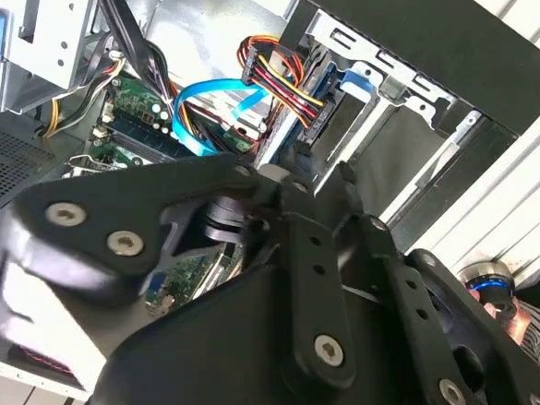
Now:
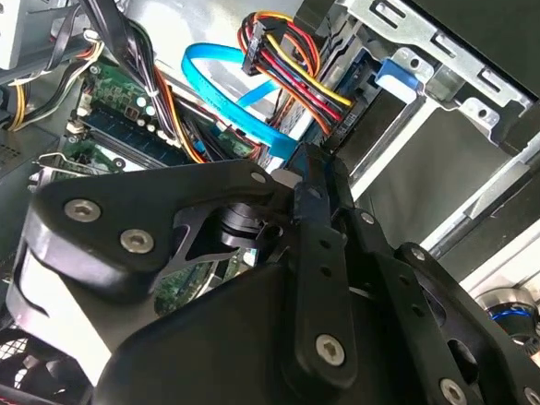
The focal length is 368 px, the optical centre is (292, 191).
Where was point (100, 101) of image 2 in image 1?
[120, 108]
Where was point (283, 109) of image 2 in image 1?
[276, 110]
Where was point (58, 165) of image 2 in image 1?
[85, 165]
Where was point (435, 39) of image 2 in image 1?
[378, 56]
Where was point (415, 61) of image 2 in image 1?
[368, 71]
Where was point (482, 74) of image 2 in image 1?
[415, 79]
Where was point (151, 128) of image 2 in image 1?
[165, 130]
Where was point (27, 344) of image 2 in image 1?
hidden
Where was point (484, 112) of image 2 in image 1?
[423, 106]
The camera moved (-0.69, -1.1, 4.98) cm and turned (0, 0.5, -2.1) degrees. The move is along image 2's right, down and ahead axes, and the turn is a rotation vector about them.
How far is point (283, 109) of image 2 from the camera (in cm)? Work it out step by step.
In image 1: (276, 110)
Lens distortion: small
Without the rotation = (276, 110) rotated by (0, -0.5, 2.1) degrees = (276, 109)
Shift in x = 276 - 283 = -7 px, too small to triangulate
Depth ≈ 23.7 cm
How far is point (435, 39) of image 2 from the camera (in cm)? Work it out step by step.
In image 1: (378, 56)
Lens distortion: small
Without the rotation = (378, 56) rotated by (0, -0.5, 2.1) degrees = (379, 59)
Shift in x = 379 - 435 = -56 px
Pixels from centre = 379 - 292 = 87 px
Depth = (focal length · move right - pixels from centre · move ahead) / shift = (368 · (-0.69) - 87 · 4.98) / (-56) = (-253.92 - 433.26) / (-56) = -687.18 / (-56) = 12.3 cm
